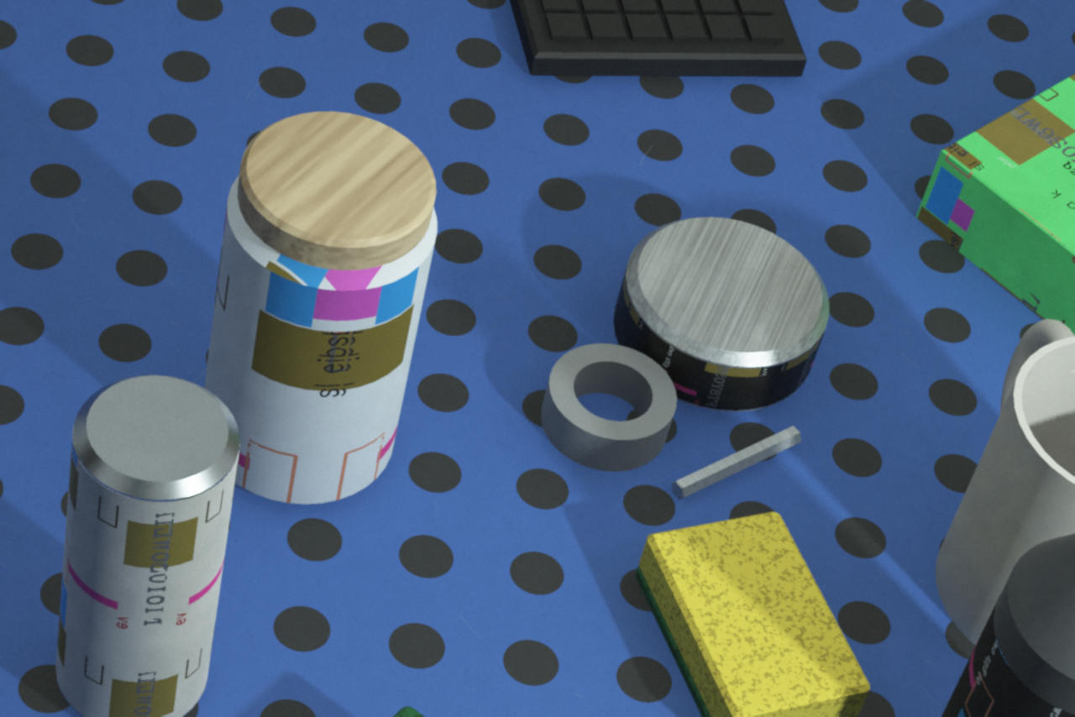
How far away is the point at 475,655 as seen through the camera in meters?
0.978

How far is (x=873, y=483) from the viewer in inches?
42.17

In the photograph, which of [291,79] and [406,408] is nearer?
[406,408]

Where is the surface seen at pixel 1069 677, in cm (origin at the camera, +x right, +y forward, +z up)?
(17.4, 87.3, -10.4)

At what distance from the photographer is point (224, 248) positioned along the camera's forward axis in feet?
3.107

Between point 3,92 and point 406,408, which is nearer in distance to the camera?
point 406,408

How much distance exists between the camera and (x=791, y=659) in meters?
0.969

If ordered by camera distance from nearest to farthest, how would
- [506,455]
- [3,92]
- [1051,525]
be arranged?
[1051,525] → [506,455] → [3,92]

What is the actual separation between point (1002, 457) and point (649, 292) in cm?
17.0

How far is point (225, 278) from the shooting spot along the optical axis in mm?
951

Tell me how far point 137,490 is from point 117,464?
0.011 m

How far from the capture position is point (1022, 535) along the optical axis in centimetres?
97.6

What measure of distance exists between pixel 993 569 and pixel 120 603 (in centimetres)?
33.1

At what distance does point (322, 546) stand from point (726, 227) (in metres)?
0.229

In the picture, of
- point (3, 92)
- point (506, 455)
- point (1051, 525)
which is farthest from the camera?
point (3, 92)

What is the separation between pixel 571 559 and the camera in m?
1.017

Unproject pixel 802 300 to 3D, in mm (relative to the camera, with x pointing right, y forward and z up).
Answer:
(108, 1086, 24)

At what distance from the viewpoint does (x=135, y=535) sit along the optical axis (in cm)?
84.6

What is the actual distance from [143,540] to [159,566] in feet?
0.047

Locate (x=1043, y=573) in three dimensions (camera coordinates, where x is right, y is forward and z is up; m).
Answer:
(0.168, 0.885, -0.071)

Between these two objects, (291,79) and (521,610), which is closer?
(521,610)

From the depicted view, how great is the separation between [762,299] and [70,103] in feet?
1.014

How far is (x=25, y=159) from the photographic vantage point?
1.114 metres
